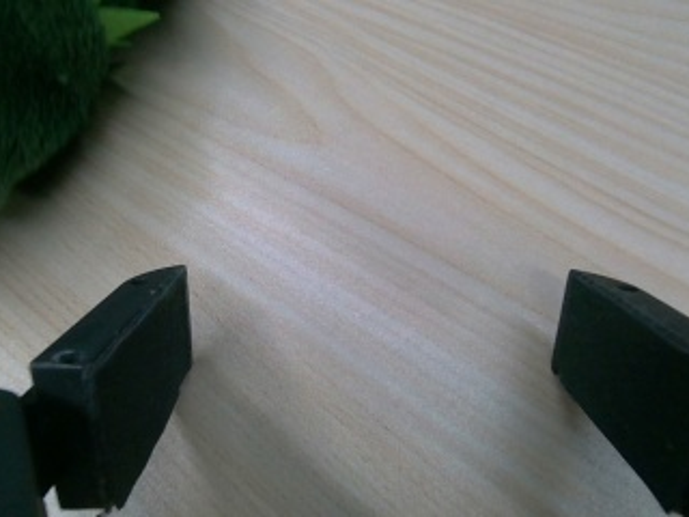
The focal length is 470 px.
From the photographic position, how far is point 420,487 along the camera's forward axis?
9.1 centimetres

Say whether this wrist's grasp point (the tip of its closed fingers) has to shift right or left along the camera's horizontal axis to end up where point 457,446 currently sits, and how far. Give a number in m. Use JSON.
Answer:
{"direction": "right", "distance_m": 0.018}

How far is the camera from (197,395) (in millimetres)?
98

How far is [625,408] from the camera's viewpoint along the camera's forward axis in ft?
0.24

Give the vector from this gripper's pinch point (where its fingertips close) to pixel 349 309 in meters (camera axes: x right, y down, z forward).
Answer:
(-0.003, 0.005, -0.003)

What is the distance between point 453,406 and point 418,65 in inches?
4.21

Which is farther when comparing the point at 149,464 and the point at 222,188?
the point at 222,188

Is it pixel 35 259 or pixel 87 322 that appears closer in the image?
pixel 87 322

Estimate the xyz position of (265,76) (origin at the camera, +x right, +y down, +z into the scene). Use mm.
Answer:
(-25, -58, 147)

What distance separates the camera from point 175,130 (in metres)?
0.14

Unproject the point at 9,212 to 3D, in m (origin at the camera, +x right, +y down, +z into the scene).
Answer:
(-0.088, -0.012, 0.119)

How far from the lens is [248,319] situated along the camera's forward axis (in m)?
0.11

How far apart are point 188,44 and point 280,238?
8.3cm

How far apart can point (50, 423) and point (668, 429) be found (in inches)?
3.23

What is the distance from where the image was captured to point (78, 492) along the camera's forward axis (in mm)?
60

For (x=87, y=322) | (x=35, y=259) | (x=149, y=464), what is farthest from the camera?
(x=35, y=259)

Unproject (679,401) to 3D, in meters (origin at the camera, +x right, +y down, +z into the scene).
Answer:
(0.045, 0.019, 0.064)

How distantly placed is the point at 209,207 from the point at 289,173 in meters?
0.02

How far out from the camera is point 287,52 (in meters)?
0.15

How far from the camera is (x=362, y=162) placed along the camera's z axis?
0.13 m

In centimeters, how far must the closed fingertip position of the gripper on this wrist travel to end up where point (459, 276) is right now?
2.4

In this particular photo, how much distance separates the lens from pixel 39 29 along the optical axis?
105mm

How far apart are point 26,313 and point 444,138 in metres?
0.12

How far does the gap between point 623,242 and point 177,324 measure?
10.9 cm

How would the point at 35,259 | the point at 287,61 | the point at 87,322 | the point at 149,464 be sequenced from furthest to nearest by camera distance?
1. the point at 287,61
2. the point at 35,259
3. the point at 149,464
4. the point at 87,322

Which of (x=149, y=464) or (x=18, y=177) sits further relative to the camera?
(x=18, y=177)

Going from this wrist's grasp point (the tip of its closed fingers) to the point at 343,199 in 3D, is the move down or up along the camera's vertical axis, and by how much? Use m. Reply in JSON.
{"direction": "up", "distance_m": 0.022}
